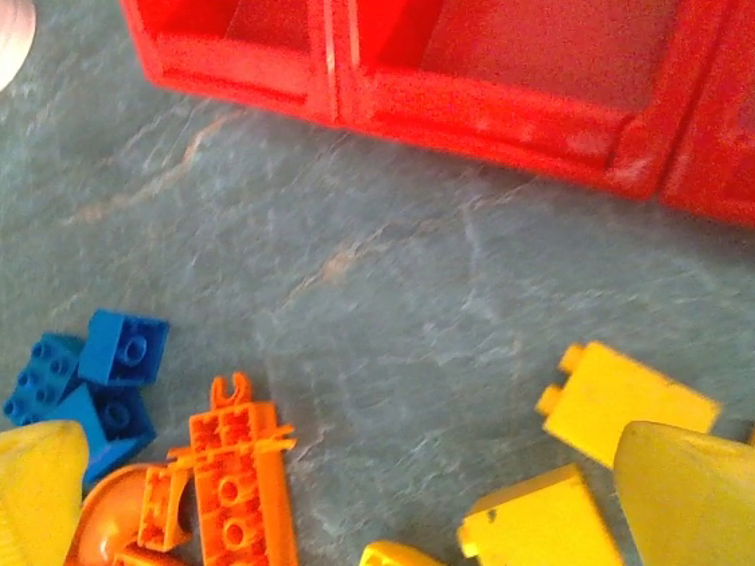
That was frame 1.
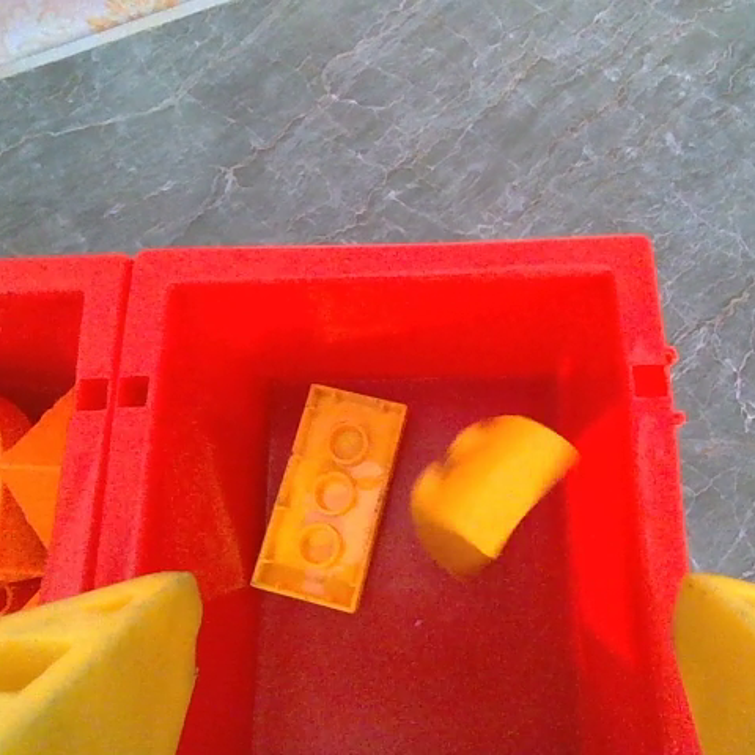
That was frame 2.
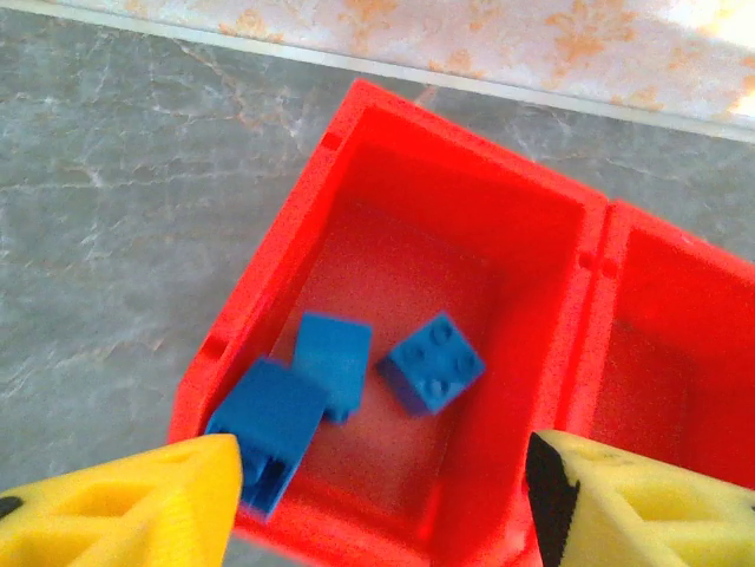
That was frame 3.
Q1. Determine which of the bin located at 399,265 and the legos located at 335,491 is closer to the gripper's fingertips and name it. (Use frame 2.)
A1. The bin.

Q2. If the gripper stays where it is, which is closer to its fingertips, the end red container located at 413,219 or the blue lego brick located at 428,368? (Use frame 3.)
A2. The blue lego brick.

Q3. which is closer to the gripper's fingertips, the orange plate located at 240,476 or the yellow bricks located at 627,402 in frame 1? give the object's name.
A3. The yellow bricks.

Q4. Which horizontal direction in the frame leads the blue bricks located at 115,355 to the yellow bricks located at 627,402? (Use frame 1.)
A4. Right.

